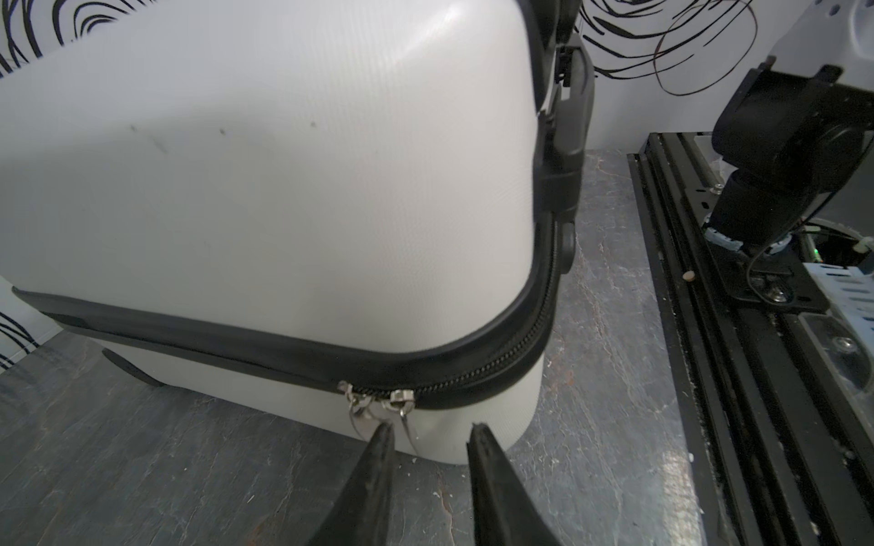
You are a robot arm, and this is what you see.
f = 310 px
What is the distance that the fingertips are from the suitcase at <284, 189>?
8 centimetres
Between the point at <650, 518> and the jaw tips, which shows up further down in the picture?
the point at <650, 518>
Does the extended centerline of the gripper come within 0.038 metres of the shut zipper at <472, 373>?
yes
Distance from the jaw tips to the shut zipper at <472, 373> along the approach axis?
2 centimetres
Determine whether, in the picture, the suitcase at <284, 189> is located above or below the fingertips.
above
